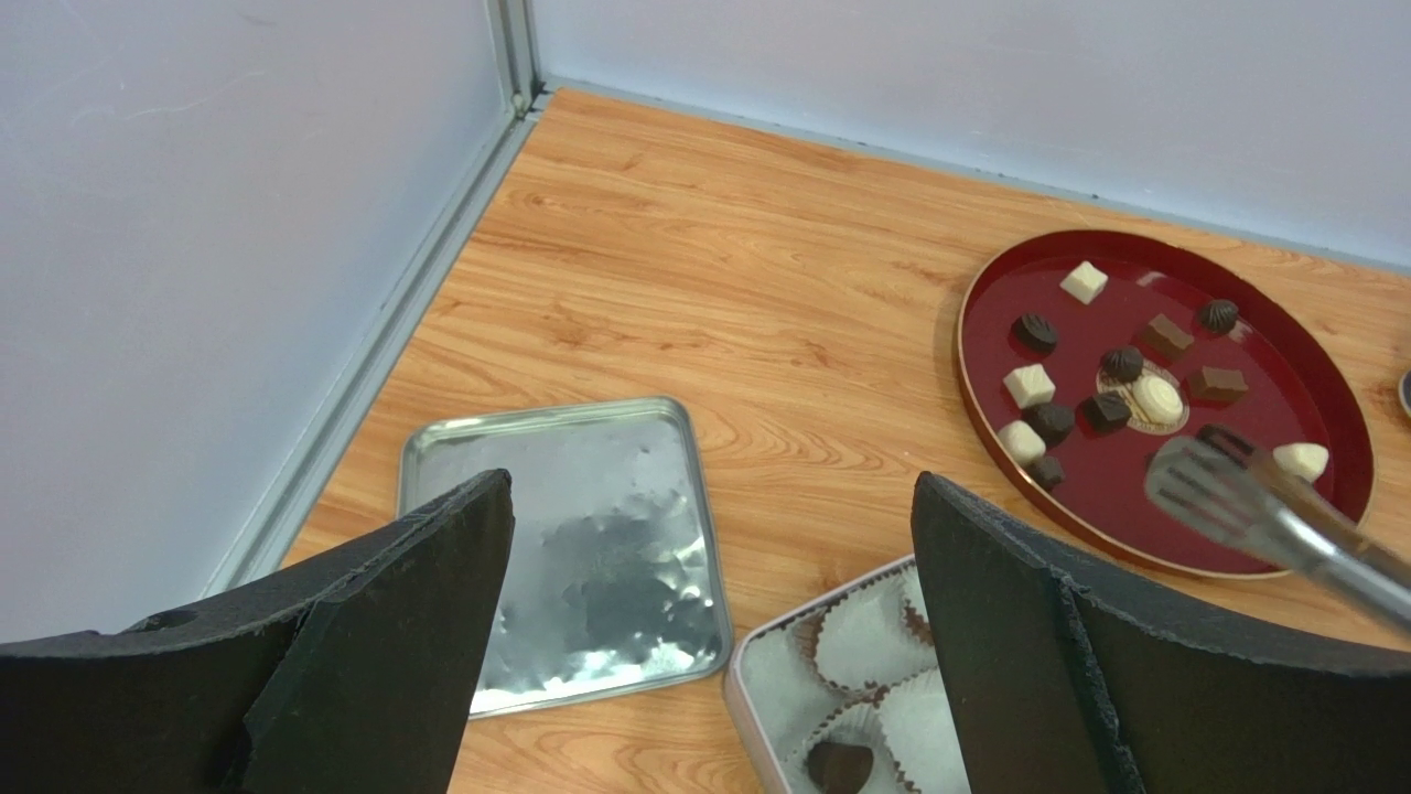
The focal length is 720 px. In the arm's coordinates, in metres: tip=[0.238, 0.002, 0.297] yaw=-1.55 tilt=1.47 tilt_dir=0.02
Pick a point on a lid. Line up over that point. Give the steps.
Lid: pixel (563, 546)
Spot straight below the gripper: (667, 735)
Offset right in the picture ≈ -0.069 m
Offset up in the picture ≈ 0.104 m
Picture right, in the arm's axes = (cos(yaw), sin(yaw)) = (cos(-1.55), sin(-1.55)) = (0.021, -1.000)
Picture up, in the arm's axes = (-sin(yaw), cos(yaw)) = (1.000, 0.021)
Move = offset right × picture right + offset up × picture up = -0.069 × (0.021, -1.000) + 0.104 × (1.000, 0.021) = (0.103, 0.071) m
Target = tip + move = (0.238, 0.002) + (0.103, 0.071) = (0.341, 0.073) m
Length of the move = √(0.103² + 0.071²) = 0.125 m
Lined up before moving (within 0.02 m)? 0.125 ≥ 0.02, so no
